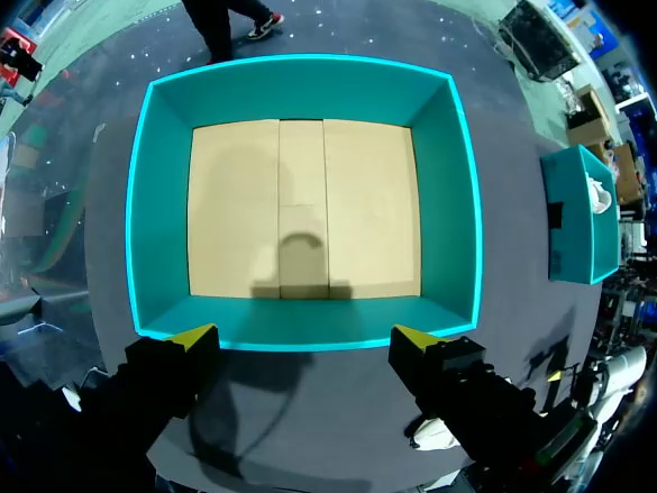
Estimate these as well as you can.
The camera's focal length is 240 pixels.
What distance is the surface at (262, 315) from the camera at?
approximately 265 mm
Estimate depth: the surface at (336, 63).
approximately 204 mm
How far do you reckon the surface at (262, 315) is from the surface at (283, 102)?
approximately 278 mm
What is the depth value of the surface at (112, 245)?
approximately 301 mm
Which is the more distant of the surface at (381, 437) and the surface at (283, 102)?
the surface at (381, 437)
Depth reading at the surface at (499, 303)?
approximately 374 mm
